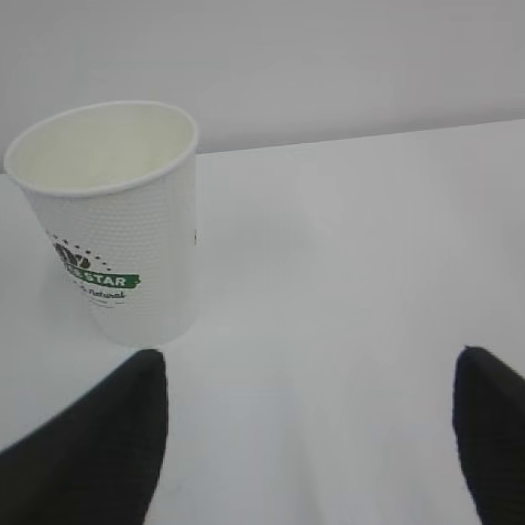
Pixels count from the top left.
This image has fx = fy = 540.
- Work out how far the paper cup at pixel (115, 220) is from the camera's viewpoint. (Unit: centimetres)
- 23.9 centimetres
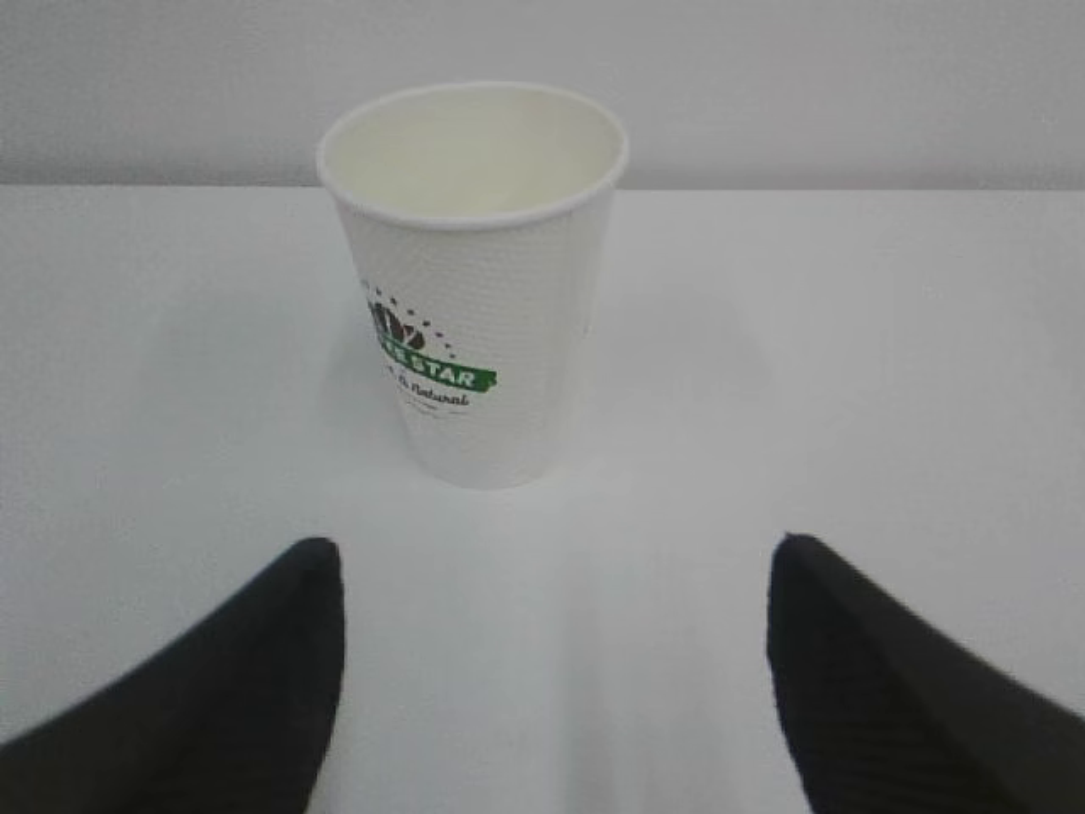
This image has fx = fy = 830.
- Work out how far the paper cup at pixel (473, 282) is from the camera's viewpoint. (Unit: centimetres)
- 22.0 centimetres
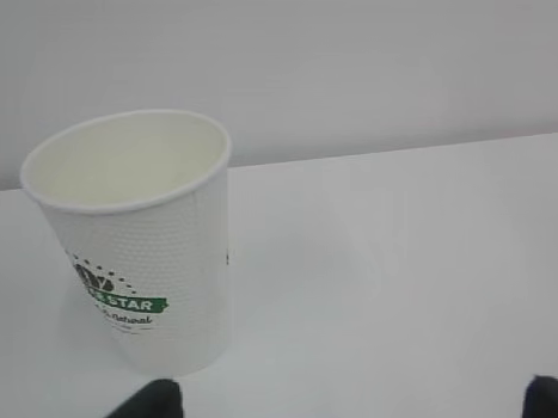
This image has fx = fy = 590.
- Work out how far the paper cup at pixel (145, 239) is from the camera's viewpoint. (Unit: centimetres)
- 24.0 centimetres
